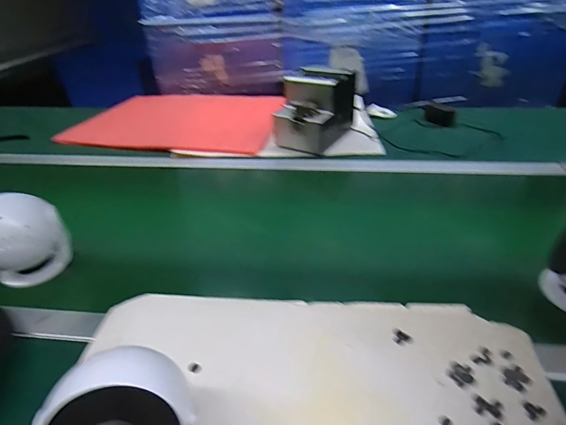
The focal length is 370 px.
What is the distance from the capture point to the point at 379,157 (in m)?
0.815

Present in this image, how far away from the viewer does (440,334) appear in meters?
0.423

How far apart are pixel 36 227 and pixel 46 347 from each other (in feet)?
0.579

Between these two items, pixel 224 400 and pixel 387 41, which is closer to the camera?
pixel 224 400

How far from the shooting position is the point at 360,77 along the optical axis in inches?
44.35

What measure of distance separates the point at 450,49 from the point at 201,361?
107.9 cm

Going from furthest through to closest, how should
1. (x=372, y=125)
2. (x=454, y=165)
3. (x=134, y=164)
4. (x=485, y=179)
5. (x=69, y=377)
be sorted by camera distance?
1. (x=485, y=179)
2. (x=372, y=125)
3. (x=134, y=164)
4. (x=454, y=165)
5. (x=69, y=377)

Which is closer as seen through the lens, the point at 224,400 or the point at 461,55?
the point at 224,400

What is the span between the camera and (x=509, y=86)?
3.568 ft

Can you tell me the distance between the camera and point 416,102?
3.734 feet

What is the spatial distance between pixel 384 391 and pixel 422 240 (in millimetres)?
913

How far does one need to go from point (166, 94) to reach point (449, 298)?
1.129 metres

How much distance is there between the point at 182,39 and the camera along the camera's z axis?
1109mm

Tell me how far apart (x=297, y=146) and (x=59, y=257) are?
19.90 inches

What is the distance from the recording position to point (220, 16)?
1.079m

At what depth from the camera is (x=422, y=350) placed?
0.410 metres

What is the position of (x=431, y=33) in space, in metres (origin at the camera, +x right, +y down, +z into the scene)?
(0.418, -0.506, 1.049)

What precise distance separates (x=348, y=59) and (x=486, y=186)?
580 millimetres

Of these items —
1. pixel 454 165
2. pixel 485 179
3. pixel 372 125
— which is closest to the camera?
pixel 454 165

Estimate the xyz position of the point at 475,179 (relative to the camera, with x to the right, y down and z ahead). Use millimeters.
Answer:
(605, -103, 1167)

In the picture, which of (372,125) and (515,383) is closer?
(515,383)

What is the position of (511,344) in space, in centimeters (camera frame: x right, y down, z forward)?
(25.0, 14.5, 40.6)

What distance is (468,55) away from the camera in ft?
3.535
